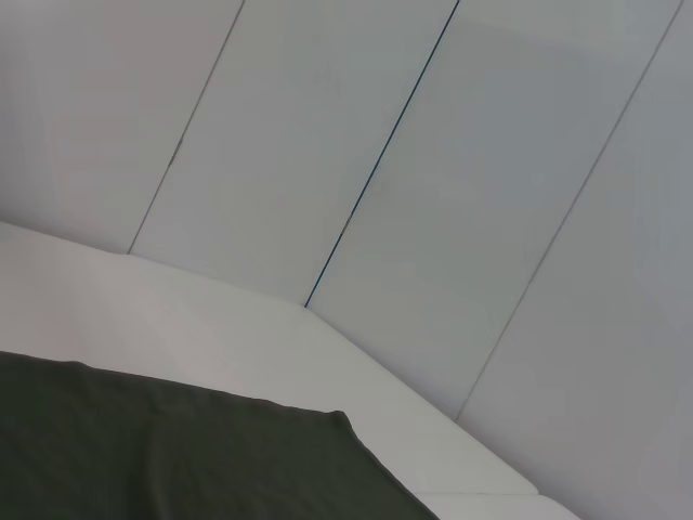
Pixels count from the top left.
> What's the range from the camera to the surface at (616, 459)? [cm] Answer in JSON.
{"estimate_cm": 90.8}
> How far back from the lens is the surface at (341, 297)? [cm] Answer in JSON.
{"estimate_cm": 126.0}
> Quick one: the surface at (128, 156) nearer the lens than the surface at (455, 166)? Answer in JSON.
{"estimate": true}
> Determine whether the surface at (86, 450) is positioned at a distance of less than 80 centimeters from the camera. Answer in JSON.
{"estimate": true}
